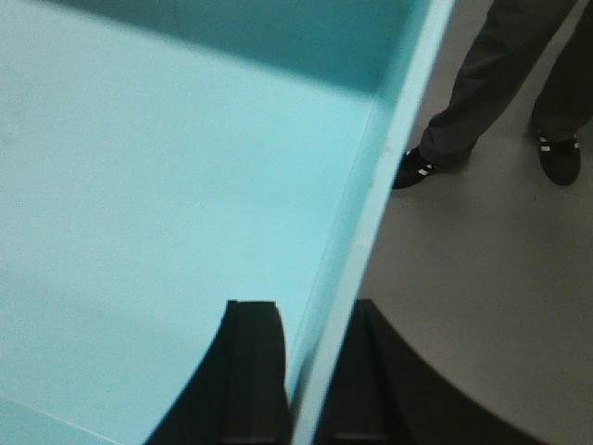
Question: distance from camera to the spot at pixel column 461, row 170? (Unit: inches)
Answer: about 53.6 inches

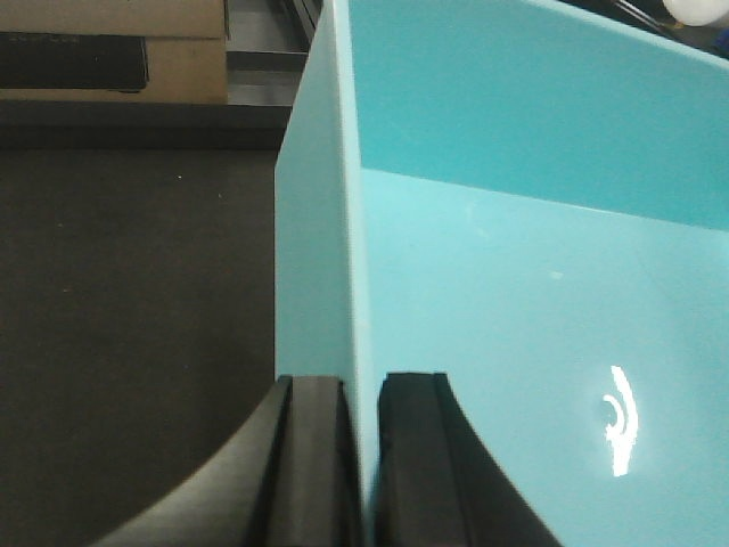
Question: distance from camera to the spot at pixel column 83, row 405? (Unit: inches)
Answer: about 21.5 inches

